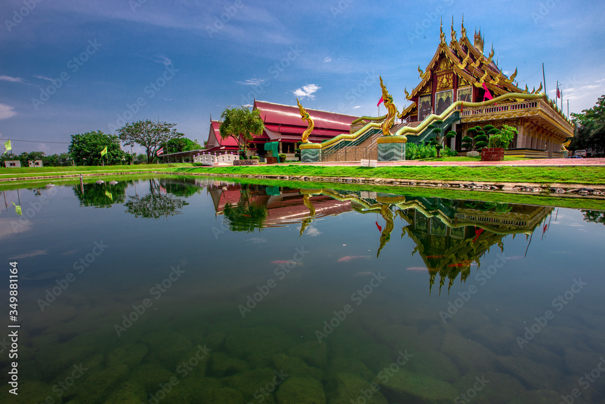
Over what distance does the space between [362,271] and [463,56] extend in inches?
1037

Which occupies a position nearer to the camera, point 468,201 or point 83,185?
point 468,201

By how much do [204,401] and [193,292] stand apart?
1.38m

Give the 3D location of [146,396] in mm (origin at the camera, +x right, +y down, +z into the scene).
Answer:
(-969, 1204, 1767)

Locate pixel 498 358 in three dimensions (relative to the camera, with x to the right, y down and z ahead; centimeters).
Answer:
(138, 110, 201)

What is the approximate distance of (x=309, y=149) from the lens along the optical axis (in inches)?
923

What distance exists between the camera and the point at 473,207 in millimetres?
7086

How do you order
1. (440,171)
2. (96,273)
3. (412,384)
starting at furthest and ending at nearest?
(440,171), (96,273), (412,384)

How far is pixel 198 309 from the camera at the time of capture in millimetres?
2652

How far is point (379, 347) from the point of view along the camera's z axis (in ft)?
6.92

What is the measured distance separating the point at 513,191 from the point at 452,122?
13378 millimetres

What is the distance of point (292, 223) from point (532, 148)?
76.2 feet

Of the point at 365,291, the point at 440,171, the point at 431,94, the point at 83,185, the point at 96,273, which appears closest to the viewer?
the point at 365,291

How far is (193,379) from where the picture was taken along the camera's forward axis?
1870mm

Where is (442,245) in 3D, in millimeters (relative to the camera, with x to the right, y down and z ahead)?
(2088, 640, 4250)

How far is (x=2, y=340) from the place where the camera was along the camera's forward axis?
7.50 ft

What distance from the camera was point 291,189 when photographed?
12.7 m

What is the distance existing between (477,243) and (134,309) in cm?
456

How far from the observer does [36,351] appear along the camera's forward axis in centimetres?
214

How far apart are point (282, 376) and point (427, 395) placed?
0.90 metres

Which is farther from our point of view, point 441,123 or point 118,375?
point 441,123

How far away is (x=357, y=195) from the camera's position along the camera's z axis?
394 inches

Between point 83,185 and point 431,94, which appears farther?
point 431,94
